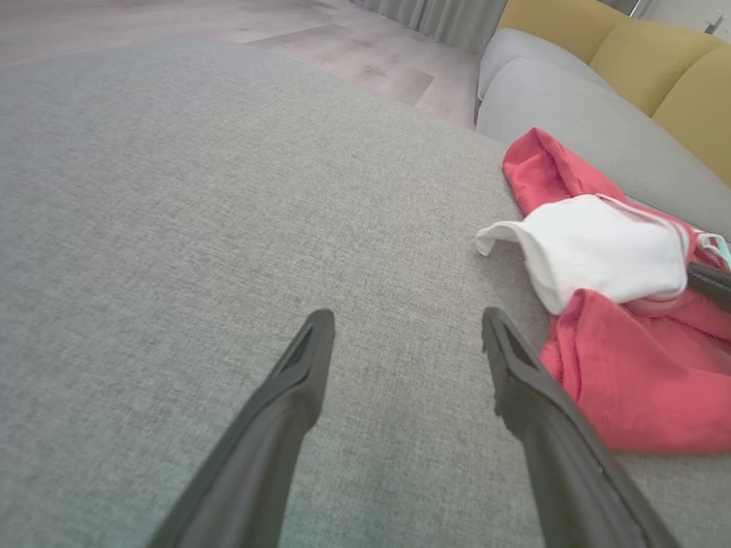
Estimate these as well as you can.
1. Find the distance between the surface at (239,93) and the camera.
28.4 cm or so.
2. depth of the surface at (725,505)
Somewhere near 13.0 cm.
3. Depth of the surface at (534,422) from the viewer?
I'd estimate 7.1 cm.
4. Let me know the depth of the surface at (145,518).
Estimated at 10.1 cm.
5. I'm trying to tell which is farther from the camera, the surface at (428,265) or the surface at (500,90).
The surface at (500,90) is the more distant one.
